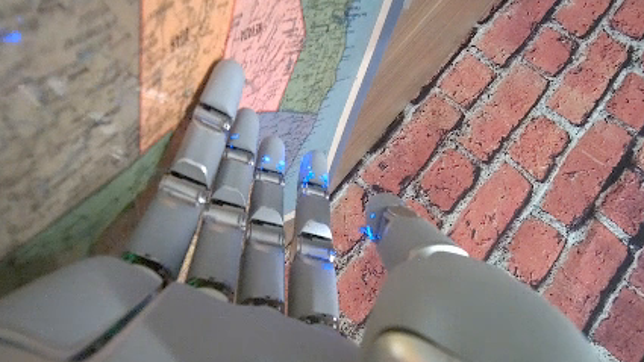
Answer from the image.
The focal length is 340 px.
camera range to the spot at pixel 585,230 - 473 mm
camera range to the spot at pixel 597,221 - 479 mm
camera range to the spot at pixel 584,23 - 625 mm
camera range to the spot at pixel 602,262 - 456 mm
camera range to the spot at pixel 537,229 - 470 mm
